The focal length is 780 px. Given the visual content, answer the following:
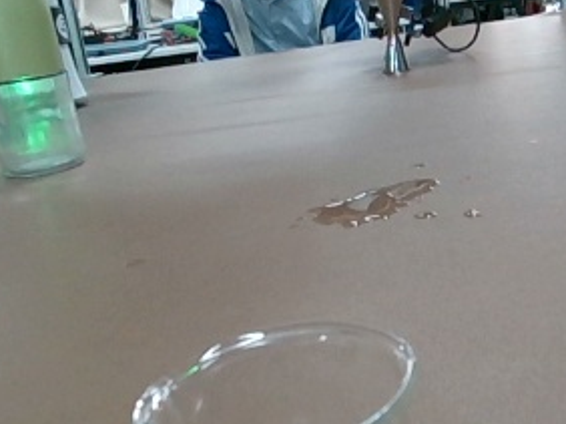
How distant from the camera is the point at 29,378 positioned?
31.1 centimetres

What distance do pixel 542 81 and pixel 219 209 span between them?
1.478ft

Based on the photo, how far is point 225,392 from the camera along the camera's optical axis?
0.167m

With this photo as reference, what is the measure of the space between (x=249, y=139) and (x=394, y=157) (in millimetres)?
201

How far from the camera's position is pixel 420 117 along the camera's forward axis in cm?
71.3

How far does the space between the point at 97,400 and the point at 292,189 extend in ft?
0.877

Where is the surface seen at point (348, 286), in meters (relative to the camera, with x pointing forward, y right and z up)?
(0.343, 0.029, -0.032)

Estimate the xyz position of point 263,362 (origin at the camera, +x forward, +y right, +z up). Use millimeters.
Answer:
(183, -4, -34)

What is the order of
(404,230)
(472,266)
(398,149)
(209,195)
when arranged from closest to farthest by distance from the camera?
(472,266) → (404,230) → (209,195) → (398,149)

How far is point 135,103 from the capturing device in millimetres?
1180

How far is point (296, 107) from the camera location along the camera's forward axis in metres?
0.894

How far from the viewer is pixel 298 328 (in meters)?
0.310

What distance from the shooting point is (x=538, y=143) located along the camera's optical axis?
0.538 meters

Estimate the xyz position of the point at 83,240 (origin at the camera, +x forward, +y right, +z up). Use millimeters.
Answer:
(493, -118, -16)

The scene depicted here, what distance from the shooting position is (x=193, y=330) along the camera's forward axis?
0.328 metres

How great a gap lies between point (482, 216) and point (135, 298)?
17.9cm

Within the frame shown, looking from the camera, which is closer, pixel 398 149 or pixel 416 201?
pixel 416 201

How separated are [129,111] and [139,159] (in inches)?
15.74

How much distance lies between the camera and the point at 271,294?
349mm

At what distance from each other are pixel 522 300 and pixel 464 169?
8.46 inches

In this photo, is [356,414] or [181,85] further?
[181,85]

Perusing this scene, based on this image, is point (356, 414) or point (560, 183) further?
point (560, 183)

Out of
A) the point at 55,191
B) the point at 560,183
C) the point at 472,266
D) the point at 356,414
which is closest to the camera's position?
the point at 356,414
